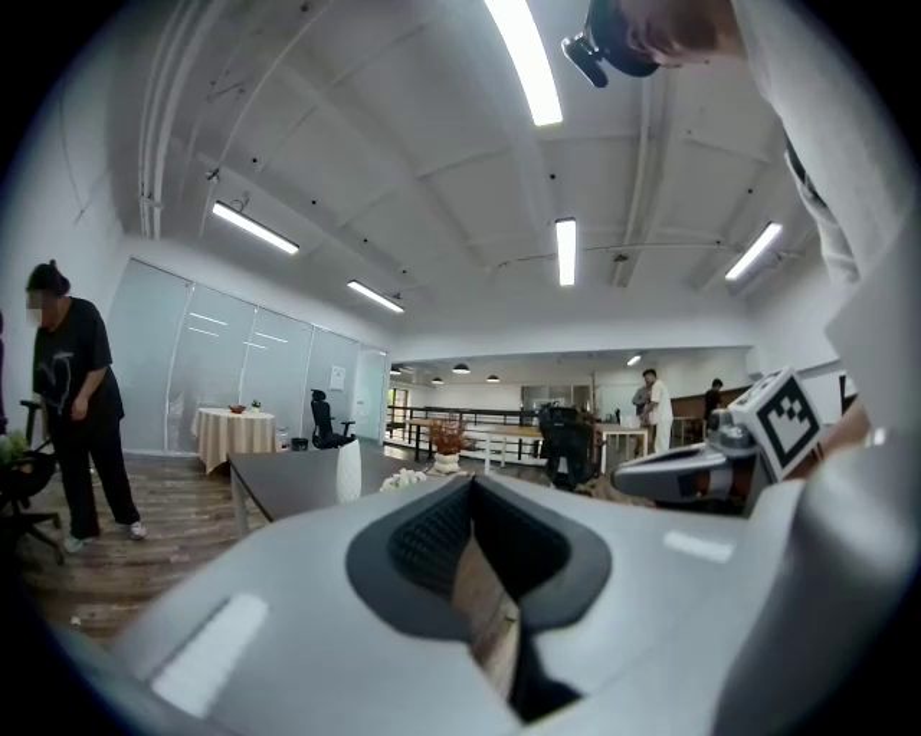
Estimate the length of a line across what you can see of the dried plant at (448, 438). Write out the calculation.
Physical span ≈ 16.9 cm
Edges: (448, 416), (448, 454)
Apparent span = 454 - 416 = 38 px
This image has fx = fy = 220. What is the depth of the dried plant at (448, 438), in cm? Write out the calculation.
Depth = focal length * physical span / apparent span = 220 * 16.9 / 38 = 97.8 cm
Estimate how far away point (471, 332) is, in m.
4.58
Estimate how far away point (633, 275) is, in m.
3.23
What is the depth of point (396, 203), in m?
2.50
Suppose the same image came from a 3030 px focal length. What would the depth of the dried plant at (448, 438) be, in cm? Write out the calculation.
Depth = focal length * physical span / apparent span = 3030 * 16.9 / 38 = 1347.6 cm
